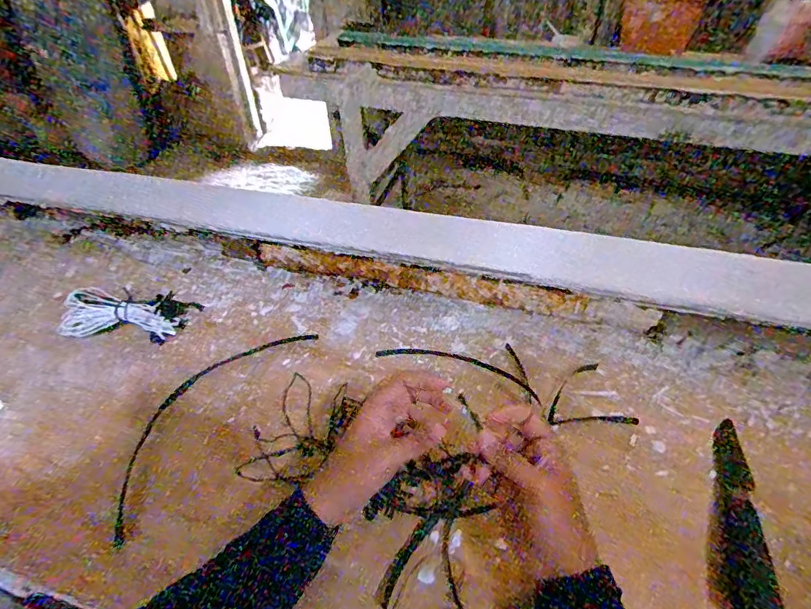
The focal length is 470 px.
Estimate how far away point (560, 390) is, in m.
0.525
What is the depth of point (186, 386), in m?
0.517
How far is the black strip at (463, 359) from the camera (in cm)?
56.2
